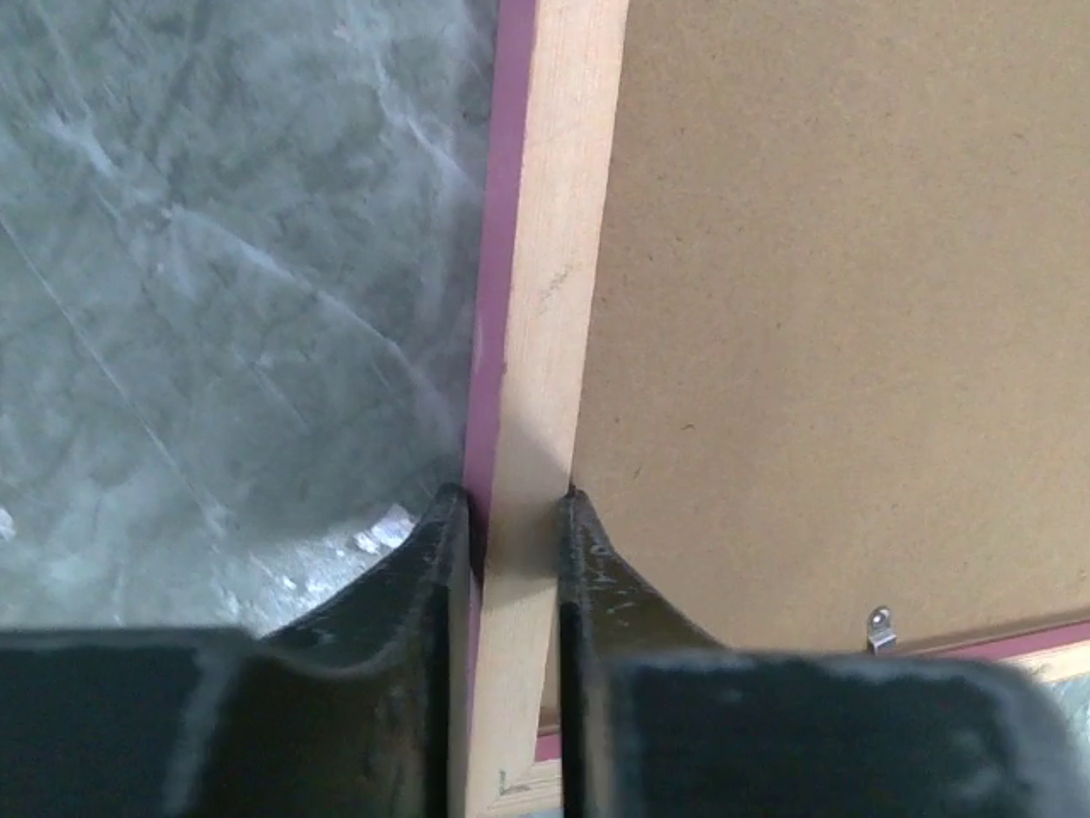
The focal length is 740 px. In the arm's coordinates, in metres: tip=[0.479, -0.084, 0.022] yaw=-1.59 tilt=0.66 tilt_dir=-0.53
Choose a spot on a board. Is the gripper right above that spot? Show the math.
Board: pixel (939, 309)
Spot straight below the gripper: (513, 487)
Error right in the image ≈ 0.107 m
Error up in the image ≈ 0.032 m
Image right, in the arm's axes = (cos(yaw), sin(yaw)) = (cos(-1.59), sin(-1.59)) = (-0.019, -1.000)
Image up, in the arm's axes = (-sin(yaw), cos(yaw)) = (1.000, -0.019)
Move = error right * image right + error up * image up = 0.107 * (-0.019, -1.000) + 0.032 * (1.000, -0.019) = (0.030, -0.108) m
Goal = tip + move = (0.479, -0.084) + (0.030, -0.108) = (0.509, -0.192) m
Length of the move = sqrt(0.030^2 + (-0.108)^2) = 0.112 m
Lined up (within 0.02 m)? 0.112 >= 0.02, so no
